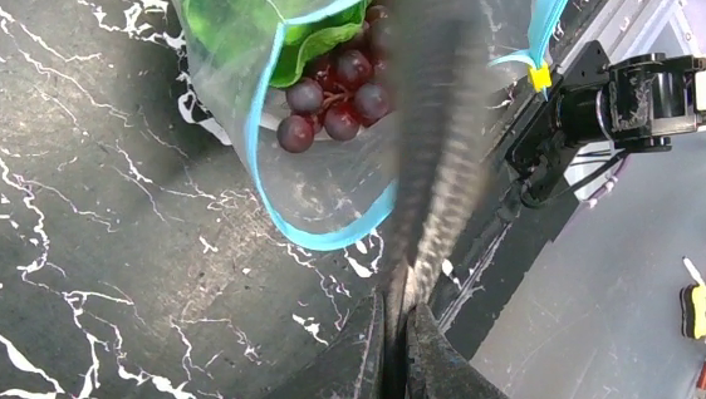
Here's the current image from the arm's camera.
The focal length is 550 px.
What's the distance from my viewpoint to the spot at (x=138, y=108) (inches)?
15 inches
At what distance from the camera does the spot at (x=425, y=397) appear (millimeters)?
76 millimeters
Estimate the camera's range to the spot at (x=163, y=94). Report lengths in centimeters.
39 centimeters
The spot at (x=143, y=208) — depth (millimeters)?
382 millimeters
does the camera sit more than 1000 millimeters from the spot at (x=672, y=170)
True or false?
false
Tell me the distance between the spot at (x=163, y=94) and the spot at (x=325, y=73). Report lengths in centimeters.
11 centimeters
